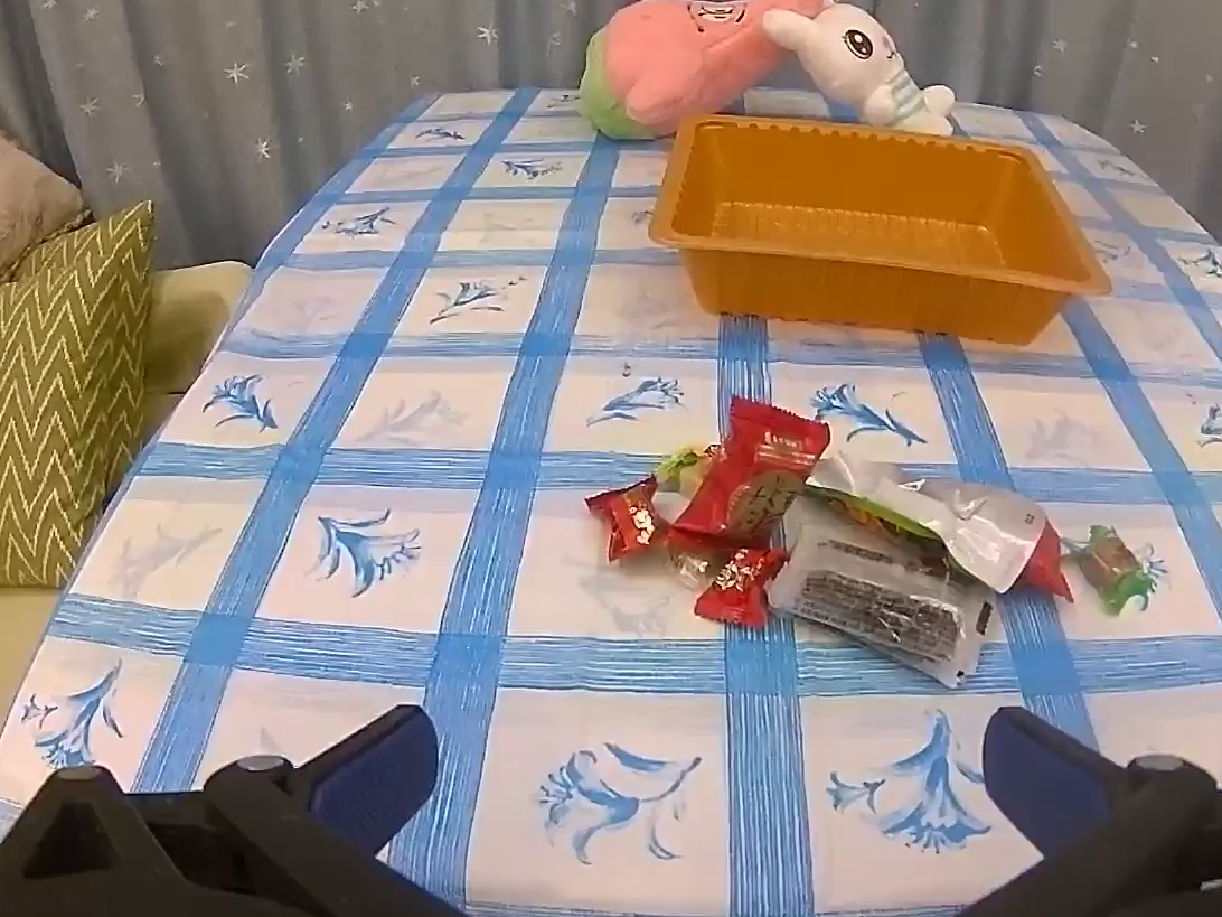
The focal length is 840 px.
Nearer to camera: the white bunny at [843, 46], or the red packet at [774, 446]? red packet
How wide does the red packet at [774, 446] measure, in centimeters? 3.5
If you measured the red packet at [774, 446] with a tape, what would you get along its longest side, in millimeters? 58
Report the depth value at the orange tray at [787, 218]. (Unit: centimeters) 59.4
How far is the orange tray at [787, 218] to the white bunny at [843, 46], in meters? 0.187
